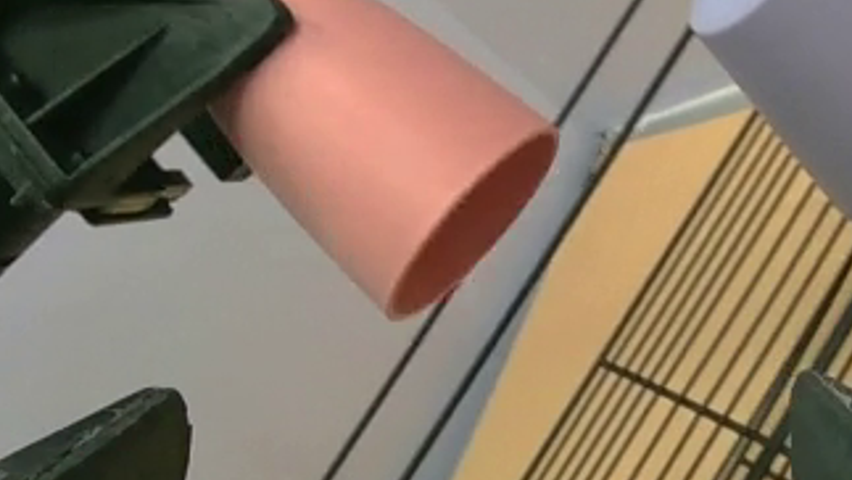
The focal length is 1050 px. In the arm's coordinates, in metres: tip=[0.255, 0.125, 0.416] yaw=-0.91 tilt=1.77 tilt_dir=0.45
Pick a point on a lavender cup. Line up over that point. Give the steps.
Lavender cup: pixel (842, 72)
Where the gripper would land: below the picture
Error right in the picture ≈ 0.042 m
Error up in the picture ≈ 0.295 m
Picture right, in the arm's axes = (cos(yaw), sin(yaw)) = (cos(-0.91), sin(-0.91)) = (0.614, -0.790)
Picture up, in the arm's axes = (-sin(yaw), cos(yaw)) = (0.790, 0.614)
Move = error right × picture right + error up × picture up = 0.042 × (0.614, -0.790) + 0.295 × (0.790, 0.614) = (0.259, 0.148) m
Goal = tip + move = (0.255, 0.125) + (0.259, 0.148) = (0.514, 0.273) m
Distance to move = √(0.259² + 0.148²) = 0.298 m
Lined up to begin with (within 0.02 m)? 0.298 ≥ 0.02, so no
